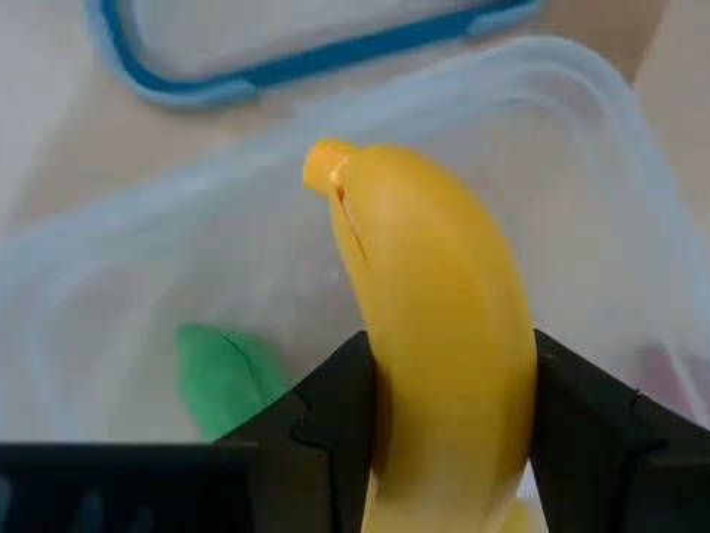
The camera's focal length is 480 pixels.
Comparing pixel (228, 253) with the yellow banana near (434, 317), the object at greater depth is pixel (228, 253).
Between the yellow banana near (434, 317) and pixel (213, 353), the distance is 10.8 centimeters.
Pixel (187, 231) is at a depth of 17.2 centimeters.
